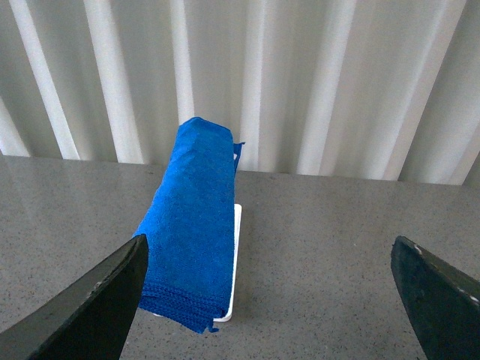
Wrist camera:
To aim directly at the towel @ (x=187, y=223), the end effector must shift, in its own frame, down.
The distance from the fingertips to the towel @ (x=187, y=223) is 20 cm.
